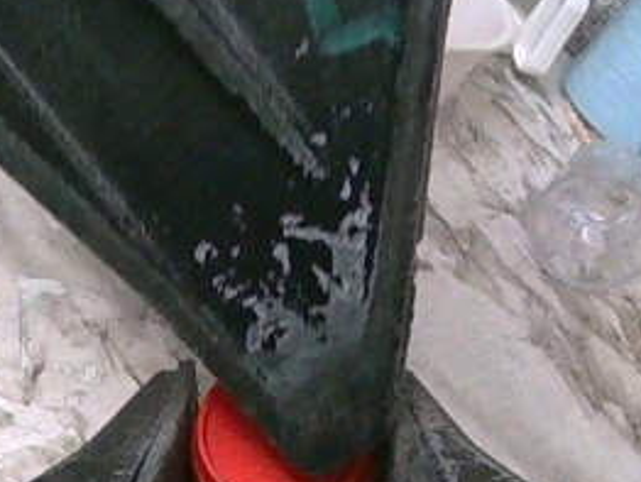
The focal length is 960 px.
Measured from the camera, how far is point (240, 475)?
120 millimetres

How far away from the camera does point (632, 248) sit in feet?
1.683

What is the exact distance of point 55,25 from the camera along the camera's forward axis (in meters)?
0.098

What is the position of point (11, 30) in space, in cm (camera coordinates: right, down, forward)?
(-3.1, -2.1, 9.8)

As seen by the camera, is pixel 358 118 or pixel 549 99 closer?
pixel 358 118

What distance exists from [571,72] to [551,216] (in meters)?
0.132

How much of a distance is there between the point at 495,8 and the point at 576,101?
0.111 meters

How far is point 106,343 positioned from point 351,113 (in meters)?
0.266

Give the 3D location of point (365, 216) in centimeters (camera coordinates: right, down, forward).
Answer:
(0.5, -0.3, 10.3)

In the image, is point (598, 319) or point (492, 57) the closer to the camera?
point (598, 319)

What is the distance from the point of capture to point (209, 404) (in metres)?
0.125

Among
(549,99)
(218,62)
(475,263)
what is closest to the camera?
(218,62)

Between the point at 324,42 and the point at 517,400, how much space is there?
0.352m

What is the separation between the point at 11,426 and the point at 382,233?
24.1cm

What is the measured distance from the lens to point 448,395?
16.13 inches

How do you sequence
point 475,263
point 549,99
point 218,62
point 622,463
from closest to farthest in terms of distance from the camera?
point 218,62 → point 622,463 → point 475,263 → point 549,99

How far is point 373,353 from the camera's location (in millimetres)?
109

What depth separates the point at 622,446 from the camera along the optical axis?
1.438 ft

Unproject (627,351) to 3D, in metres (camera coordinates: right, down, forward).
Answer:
(0.155, 0.056, 0.486)

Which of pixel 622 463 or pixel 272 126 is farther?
pixel 622 463

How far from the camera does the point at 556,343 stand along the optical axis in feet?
1.524

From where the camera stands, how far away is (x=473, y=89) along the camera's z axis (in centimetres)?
58.3
